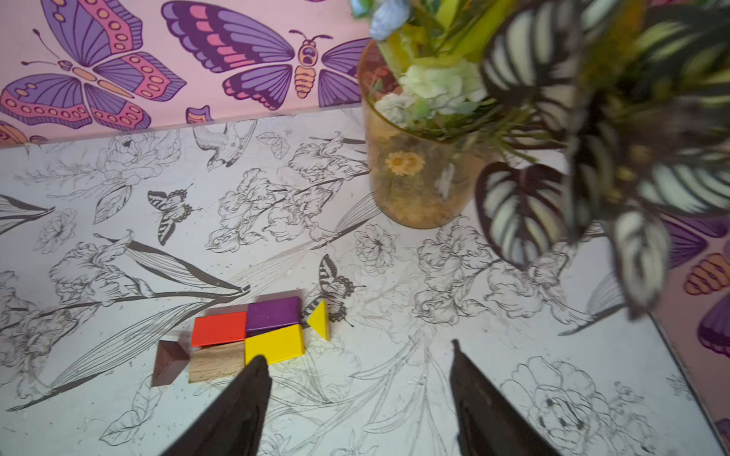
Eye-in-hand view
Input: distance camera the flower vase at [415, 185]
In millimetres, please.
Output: 269 millimetres
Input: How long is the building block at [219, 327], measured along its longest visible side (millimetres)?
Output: 61 millimetres
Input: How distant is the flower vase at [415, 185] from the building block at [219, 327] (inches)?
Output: 10.4 inches
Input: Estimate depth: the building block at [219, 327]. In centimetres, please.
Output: 29.2 centimetres
